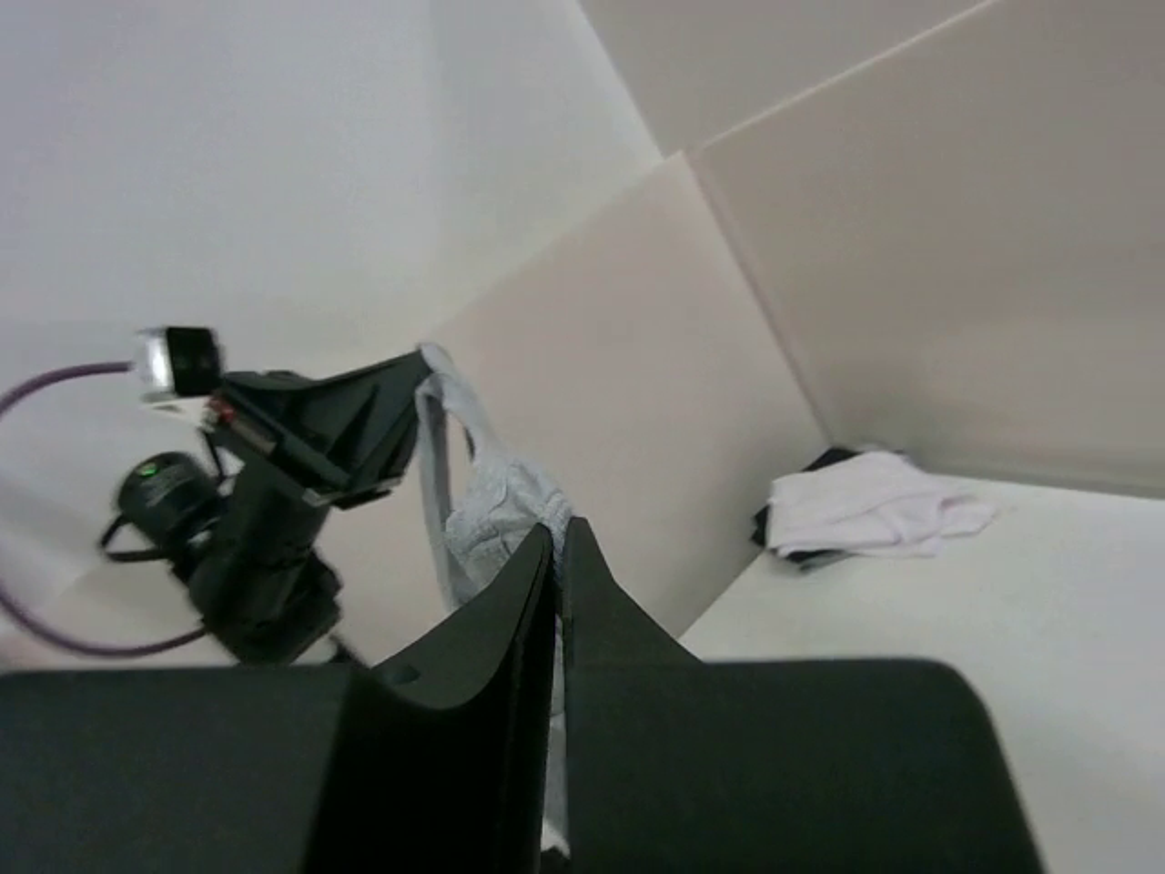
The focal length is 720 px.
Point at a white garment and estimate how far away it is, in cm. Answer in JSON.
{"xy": [867, 505], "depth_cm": 95.6}
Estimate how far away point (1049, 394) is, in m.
0.836
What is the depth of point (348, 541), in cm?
85.1
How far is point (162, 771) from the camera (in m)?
0.031
